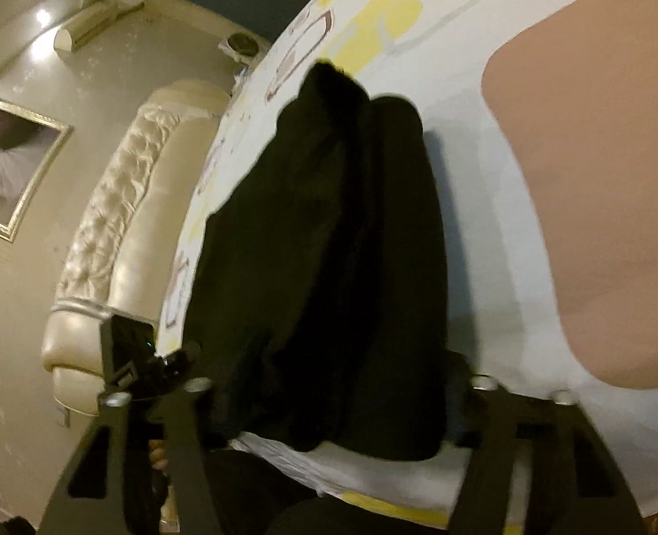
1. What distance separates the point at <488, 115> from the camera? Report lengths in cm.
11.2cm
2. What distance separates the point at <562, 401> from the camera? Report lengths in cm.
6.0cm
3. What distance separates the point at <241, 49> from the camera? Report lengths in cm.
200.3cm
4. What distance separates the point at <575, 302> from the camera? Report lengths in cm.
6.7cm
